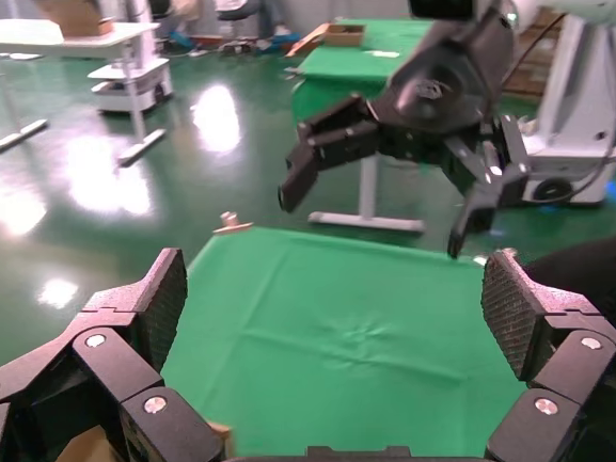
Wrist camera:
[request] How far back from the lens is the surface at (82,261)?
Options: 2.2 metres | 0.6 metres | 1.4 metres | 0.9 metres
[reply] 2.2 metres
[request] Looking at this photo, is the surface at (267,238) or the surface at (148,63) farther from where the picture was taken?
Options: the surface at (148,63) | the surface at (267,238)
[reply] the surface at (148,63)
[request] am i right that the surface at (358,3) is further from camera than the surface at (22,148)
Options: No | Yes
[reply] Yes
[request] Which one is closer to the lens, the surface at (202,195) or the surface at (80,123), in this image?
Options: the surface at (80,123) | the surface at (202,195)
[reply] the surface at (202,195)
